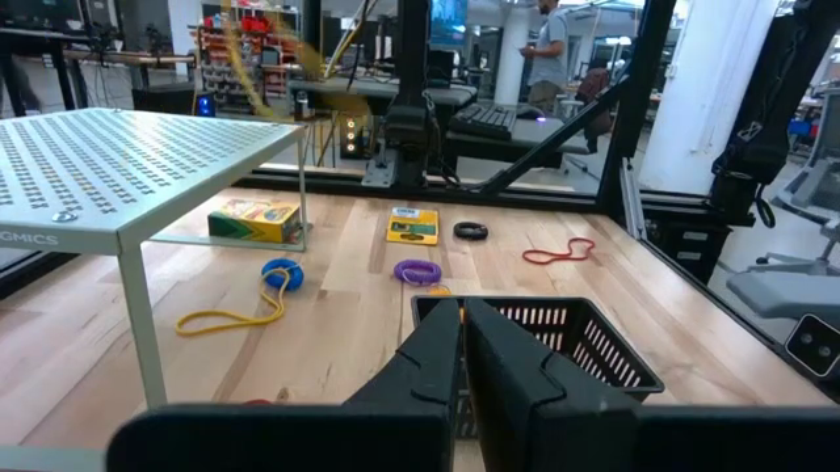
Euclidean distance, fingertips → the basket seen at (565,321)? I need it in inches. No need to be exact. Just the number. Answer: 12
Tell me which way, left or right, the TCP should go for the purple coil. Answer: left
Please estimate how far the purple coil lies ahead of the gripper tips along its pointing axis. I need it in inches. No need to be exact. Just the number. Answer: 14
